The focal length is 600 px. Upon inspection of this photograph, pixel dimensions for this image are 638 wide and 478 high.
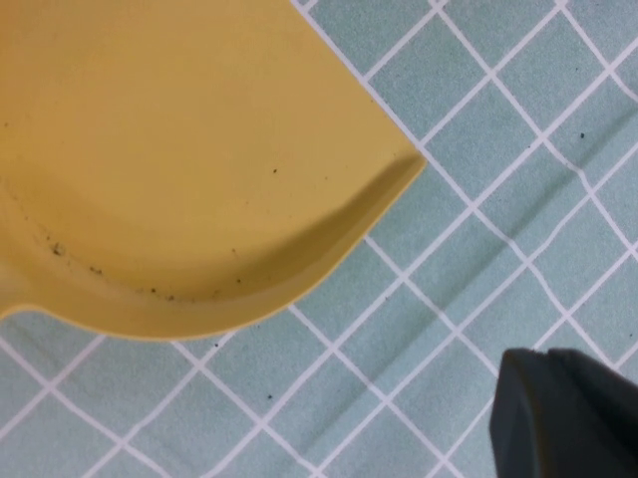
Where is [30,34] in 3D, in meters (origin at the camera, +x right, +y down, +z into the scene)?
(-0.118, -0.090, 0.251)

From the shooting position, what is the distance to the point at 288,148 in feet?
0.904

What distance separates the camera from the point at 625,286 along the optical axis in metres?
0.311

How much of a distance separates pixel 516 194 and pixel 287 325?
0.128 m

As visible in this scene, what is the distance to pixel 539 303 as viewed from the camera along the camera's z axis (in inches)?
11.94

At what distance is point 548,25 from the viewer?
29.1cm

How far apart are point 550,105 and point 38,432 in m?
0.281

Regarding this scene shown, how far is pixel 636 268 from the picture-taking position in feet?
1.022

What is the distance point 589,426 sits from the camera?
83mm

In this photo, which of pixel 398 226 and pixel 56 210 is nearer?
pixel 56 210

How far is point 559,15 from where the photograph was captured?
0.291 metres

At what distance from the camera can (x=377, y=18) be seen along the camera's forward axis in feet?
0.908

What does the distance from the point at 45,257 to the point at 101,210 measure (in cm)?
3.0

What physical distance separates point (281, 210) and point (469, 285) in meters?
0.099

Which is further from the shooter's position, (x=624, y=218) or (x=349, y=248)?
(x=624, y=218)

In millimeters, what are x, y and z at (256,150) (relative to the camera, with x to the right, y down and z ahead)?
(-27, -46, 273)

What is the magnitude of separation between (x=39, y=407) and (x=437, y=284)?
18.9 centimetres

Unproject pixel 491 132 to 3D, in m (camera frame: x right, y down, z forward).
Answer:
(0.084, -0.057, 0.291)

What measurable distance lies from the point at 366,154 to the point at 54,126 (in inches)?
5.36

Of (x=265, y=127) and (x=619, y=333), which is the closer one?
(x=265, y=127)

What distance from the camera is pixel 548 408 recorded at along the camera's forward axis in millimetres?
88
